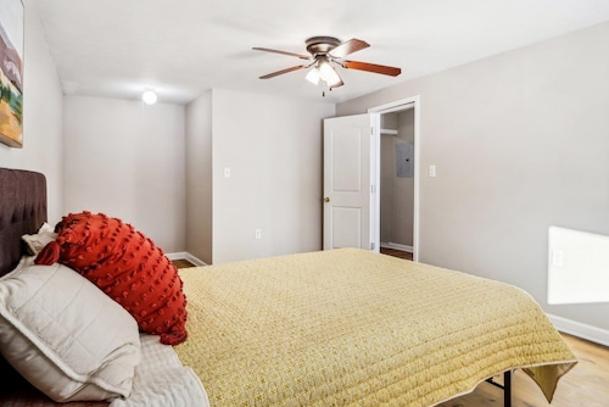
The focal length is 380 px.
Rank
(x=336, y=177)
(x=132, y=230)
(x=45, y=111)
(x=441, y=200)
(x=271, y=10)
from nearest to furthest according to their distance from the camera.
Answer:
(x=132, y=230), (x=271, y=10), (x=45, y=111), (x=441, y=200), (x=336, y=177)

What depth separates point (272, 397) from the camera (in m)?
1.05

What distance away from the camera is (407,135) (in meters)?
5.94

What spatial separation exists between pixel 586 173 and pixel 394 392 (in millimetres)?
2367

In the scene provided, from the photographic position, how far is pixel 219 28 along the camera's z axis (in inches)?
108

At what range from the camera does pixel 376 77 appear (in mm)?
3928

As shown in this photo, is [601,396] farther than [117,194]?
No

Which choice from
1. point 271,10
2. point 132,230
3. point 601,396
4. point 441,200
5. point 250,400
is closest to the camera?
point 250,400

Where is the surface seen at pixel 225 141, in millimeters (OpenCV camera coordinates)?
(-906, -728, 4552)

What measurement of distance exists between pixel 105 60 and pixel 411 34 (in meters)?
2.68

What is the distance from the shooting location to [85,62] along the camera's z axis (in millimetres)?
3594

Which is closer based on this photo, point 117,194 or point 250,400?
point 250,400

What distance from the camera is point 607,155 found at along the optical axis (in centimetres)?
250

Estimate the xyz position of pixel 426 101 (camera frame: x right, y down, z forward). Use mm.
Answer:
(1269, -1052, 3827)

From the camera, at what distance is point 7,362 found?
97cm

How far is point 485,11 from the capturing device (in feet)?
7.71

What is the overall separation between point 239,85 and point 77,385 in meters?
3.87

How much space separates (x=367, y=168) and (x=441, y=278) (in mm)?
2717

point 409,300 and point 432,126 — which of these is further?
point 432,126

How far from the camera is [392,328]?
4.39 ft

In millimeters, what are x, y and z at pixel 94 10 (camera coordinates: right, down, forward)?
(-1329, -1234, 2500)

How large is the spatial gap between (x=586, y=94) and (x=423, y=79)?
1.58m

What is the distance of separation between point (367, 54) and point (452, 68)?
95cm
